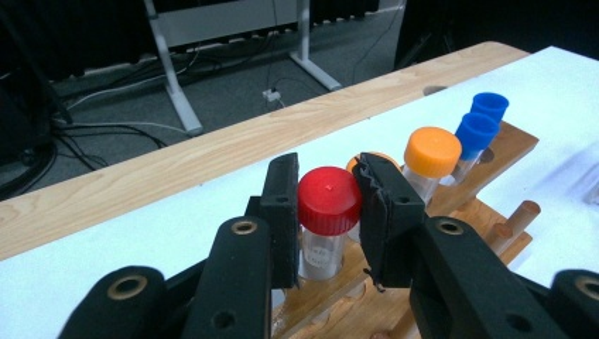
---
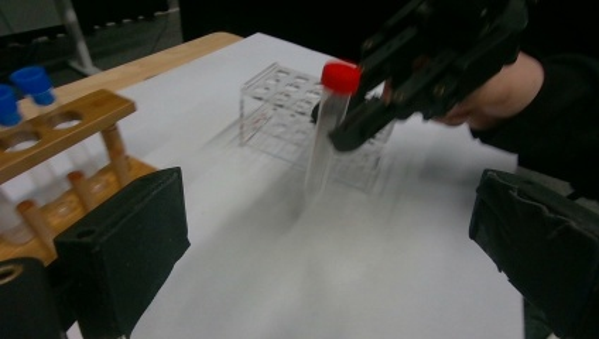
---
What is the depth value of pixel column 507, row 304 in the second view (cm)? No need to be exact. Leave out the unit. 25
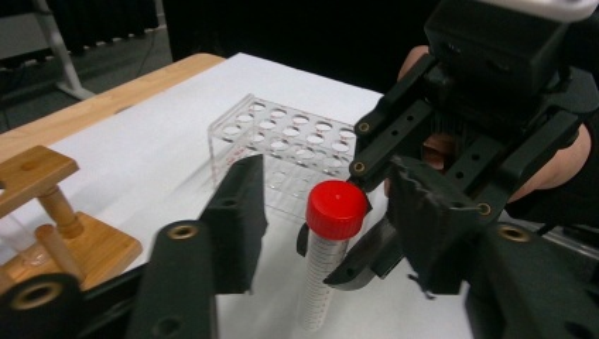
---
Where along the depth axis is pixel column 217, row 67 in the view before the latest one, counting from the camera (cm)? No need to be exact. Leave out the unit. 49
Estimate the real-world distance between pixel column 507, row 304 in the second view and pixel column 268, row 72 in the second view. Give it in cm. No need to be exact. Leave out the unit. 31
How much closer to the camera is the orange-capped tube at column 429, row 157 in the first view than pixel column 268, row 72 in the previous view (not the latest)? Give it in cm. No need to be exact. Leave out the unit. 22
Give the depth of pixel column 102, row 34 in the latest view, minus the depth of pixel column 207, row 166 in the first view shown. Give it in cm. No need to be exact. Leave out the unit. 169
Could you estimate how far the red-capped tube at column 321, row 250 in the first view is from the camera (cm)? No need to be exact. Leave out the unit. 10
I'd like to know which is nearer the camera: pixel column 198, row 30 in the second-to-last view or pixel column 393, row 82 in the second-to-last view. pixel column 393, row 82 in the second-to-last view
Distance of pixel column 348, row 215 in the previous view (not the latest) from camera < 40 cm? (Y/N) Y.
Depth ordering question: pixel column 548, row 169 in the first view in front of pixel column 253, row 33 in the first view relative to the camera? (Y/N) Y.
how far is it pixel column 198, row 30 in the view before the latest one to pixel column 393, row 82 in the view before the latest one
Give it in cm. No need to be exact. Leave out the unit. 146
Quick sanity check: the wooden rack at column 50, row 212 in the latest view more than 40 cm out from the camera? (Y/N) N.
